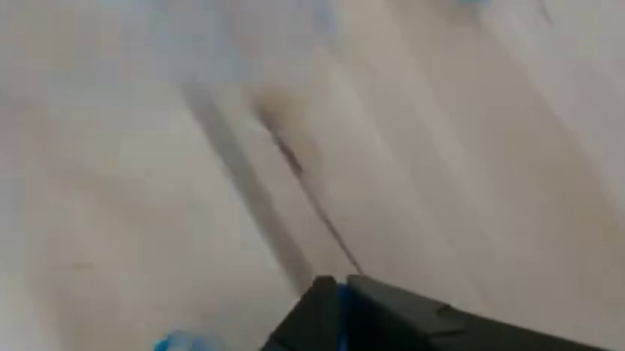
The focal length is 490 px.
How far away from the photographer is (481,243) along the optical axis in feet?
0.44

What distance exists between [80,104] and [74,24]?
0.03 m

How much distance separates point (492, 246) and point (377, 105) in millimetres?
50

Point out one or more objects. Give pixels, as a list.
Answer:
- blue band [340, 336]

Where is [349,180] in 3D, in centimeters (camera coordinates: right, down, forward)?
(1.0, 0.2, 13.6)

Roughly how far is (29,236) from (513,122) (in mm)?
141

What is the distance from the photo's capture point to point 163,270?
0.437 ft

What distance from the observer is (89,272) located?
0.13 meters

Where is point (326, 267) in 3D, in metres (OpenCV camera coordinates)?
(0.004, 0.025, 0.132)

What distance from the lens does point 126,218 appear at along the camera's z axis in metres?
0.14

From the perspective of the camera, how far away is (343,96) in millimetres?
140

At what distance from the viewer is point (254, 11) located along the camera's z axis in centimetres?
14.5

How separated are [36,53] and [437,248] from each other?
5.13 inches

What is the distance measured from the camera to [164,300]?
132 mm

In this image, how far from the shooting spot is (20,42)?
0.477 ft
